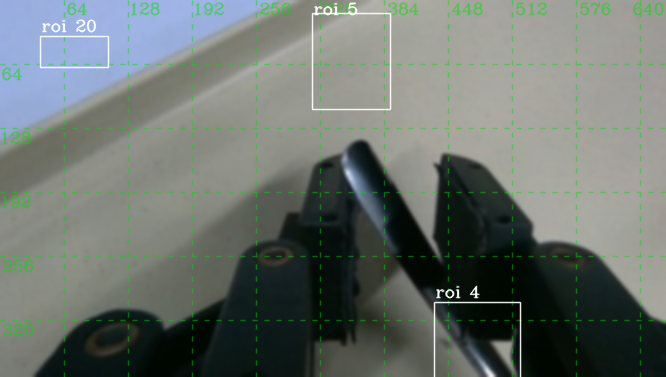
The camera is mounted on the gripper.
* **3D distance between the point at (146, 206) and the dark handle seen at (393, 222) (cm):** 6
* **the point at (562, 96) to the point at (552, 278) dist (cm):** 11
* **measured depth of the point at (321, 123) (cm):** 13
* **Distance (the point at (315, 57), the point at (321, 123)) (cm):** 2
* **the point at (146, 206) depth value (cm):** 11
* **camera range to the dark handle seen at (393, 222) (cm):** 9
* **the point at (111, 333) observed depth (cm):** 6
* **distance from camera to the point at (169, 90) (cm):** 12
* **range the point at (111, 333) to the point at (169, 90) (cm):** 7
